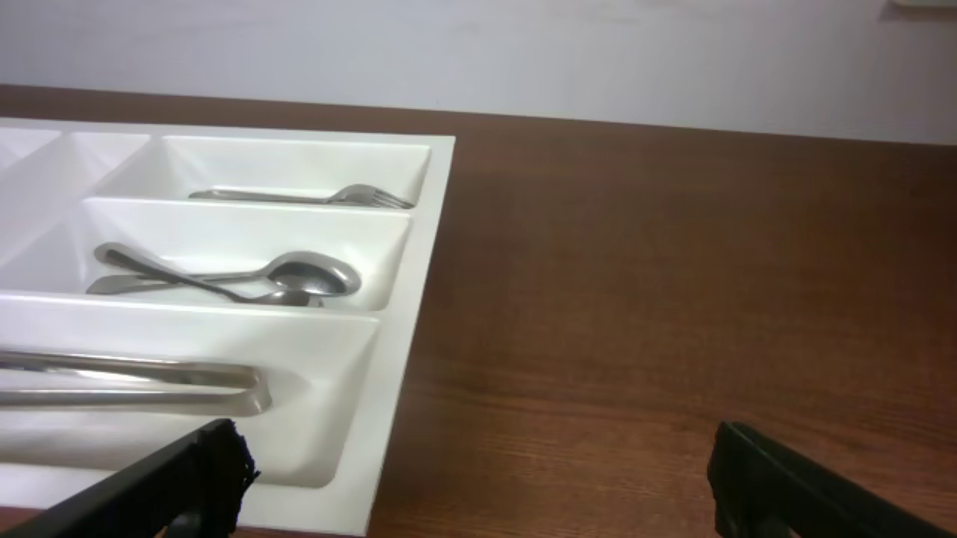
Give the along-axis distance from the fingertip plane to the small spoon at <310, 271>. No need to be exact.
about 25 centimeters

Give the along-axis distance from the fingertip plane to the shiny metal utensil at <144, 371>. No need to be exact.
about 18 centimeters

Give the along-axis distance from the fingertip plane to the fork at <361, 195>. No need to be exact.
about 35 centimeters

In which lateral direction, left or right, does the small spoon at <310, 271> sit relative to the gripper?
left

